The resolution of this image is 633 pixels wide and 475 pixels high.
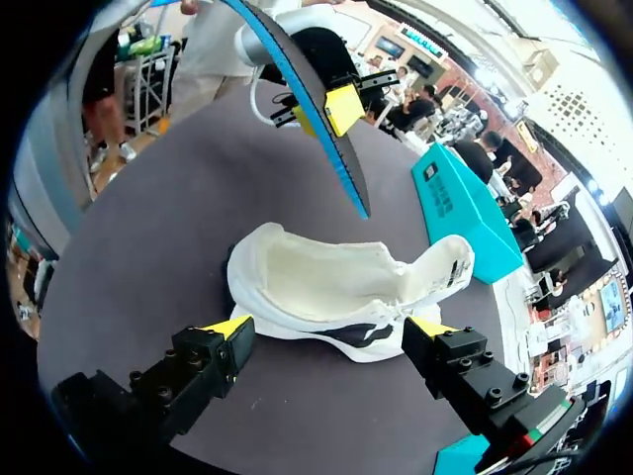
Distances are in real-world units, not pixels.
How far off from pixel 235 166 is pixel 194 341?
32.9 cm

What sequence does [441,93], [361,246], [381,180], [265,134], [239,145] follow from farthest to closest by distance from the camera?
[441,93]
[381,180]
[265,134]
[239,145]
[361,246]

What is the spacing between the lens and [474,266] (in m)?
0.434

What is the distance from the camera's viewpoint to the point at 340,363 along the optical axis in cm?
22.5

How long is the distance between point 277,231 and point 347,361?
0.184 meters

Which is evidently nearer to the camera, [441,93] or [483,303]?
[483,303]

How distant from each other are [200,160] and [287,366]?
34.4 cm

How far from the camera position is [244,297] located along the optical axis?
0.529ft

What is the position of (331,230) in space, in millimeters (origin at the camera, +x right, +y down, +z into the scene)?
(2, -21, 336)

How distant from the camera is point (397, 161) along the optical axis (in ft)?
2.053

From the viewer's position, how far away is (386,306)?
16.6 cm

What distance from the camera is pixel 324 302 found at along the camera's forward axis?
20.8 centimetres

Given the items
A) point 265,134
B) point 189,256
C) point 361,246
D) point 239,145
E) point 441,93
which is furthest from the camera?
point 441,93

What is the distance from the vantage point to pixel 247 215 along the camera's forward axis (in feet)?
0.919

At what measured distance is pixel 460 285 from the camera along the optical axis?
5.14 inches

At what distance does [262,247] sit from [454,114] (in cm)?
540.7

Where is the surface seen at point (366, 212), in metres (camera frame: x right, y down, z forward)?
(0.022, -0.019, 0.125)

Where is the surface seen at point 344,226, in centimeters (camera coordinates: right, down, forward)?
(2.4, -2.9, 35.3)

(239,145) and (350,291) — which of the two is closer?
(350,291)

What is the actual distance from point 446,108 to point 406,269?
5.812 metres

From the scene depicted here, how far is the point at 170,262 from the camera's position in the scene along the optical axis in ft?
0.641

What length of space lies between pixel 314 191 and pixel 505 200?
168.42 inches

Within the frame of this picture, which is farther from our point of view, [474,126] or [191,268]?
[474,126]
